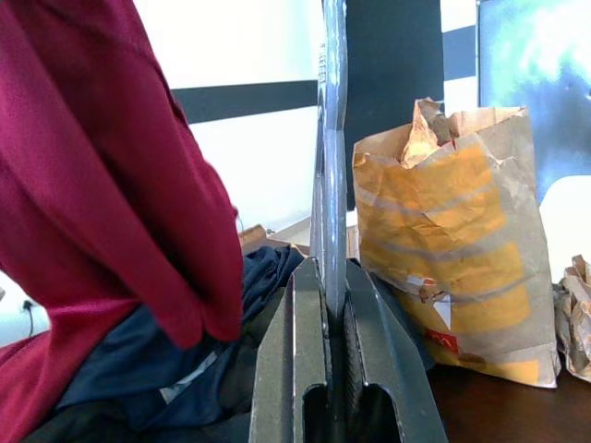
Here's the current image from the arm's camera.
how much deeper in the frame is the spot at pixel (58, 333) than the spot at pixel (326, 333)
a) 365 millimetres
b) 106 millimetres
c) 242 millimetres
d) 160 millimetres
d) 160 millimetres
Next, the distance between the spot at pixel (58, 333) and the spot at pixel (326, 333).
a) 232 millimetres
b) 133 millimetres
a) 232 millimetres
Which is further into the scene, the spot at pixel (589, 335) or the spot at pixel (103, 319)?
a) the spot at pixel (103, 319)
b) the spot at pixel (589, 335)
b) the spot at pixel (589, 335)
